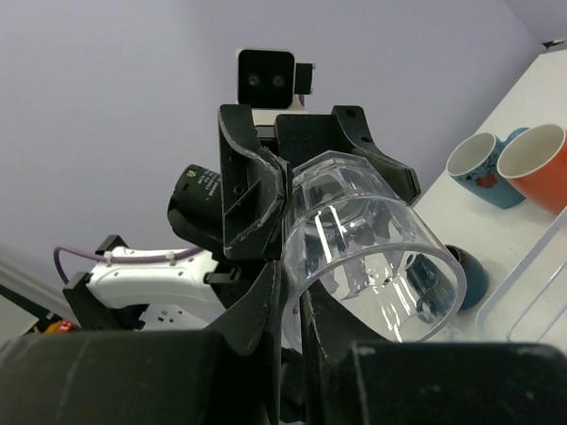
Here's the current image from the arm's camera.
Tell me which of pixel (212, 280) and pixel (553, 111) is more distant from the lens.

pixel (553, 111)

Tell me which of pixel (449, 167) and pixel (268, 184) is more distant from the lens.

pixel (449, 167)

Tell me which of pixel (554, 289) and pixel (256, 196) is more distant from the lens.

pixel (554, 289)

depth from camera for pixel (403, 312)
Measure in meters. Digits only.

0.151

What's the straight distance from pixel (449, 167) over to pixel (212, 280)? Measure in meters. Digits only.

0.397

